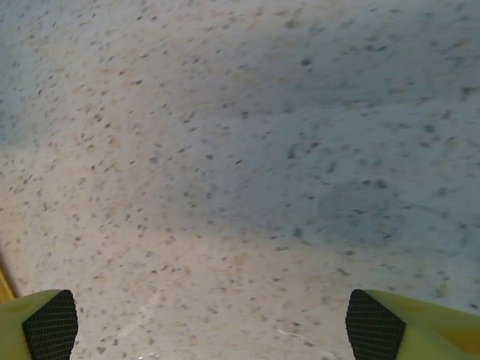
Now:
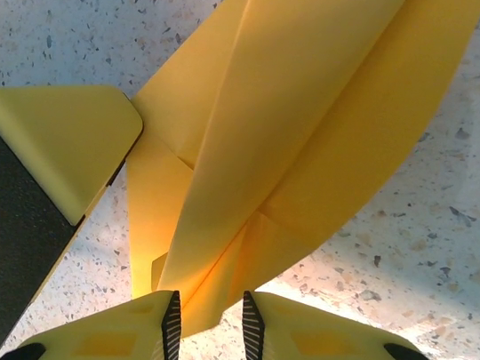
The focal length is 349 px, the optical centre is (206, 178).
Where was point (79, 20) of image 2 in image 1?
out of view
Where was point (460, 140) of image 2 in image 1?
[18, 243]
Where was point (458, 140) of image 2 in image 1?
[17, 244]
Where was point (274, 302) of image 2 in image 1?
on the gripper
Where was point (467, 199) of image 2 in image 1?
[23, 273]
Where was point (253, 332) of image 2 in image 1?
on the gripper
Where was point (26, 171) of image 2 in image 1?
out of view
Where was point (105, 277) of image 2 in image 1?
out of view
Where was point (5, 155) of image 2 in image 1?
out of view
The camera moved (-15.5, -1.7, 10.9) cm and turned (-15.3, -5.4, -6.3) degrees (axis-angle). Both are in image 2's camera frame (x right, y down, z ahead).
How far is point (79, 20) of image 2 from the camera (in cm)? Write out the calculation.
Match in image 1: out of view, so can't triangulate
Estimated depth ≈ 15.1 cm
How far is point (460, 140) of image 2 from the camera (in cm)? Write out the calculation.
Match in image 1: (18, 243)
Lens distortion: small
Corrected for the turn = (18, 243) rotated by (15.3, 5.4, 6.3) degrees = (59, 130)
Disparity in x = 59 - 460 = -401 px
Pixels from centre = 59 - 206 = -147 px
Depth = (focal length · move right - pixels from centre · move ahead) / disparity = (349 · (-15.5) - (-147) · 10.9) / (-401) = (-5409.5 - (-1602.3)) / (-401) = -3807.2 / (-401) = 9.5 cm
